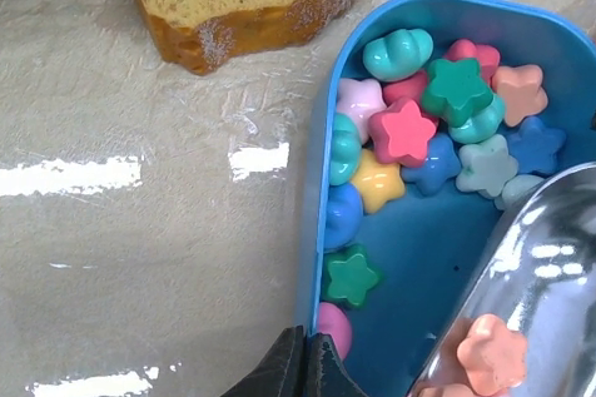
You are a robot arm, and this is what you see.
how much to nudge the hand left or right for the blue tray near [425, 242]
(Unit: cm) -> 4.3 cm right
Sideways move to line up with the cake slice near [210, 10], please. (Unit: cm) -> 3.0 cm left
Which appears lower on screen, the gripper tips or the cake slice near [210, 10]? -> the gripper tips
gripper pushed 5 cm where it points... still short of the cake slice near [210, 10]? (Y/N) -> Y
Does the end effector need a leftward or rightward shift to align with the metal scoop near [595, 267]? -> right
